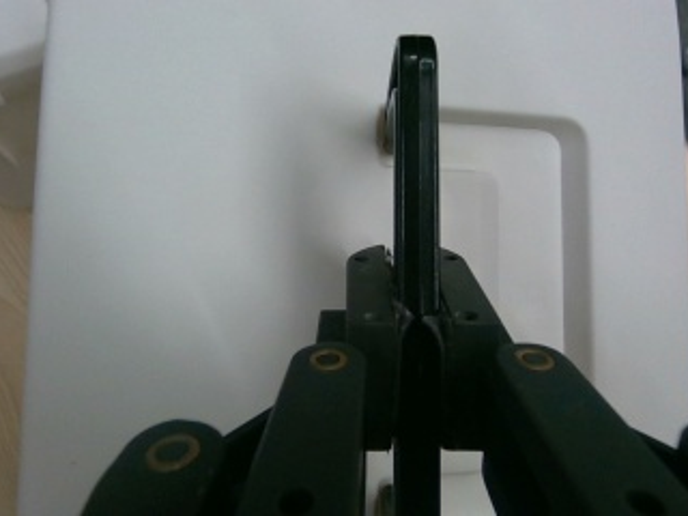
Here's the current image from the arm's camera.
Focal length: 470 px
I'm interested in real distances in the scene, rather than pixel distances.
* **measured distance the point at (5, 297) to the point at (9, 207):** 2.0 in
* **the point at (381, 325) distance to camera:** 3.2 in
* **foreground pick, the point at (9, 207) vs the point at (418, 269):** the point at (418, 269)
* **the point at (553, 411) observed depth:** 2.4 in
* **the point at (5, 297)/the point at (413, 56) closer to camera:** the point at (413, 56)
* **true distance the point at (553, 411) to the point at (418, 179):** 1.9 in
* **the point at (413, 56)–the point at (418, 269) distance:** 1.7 in
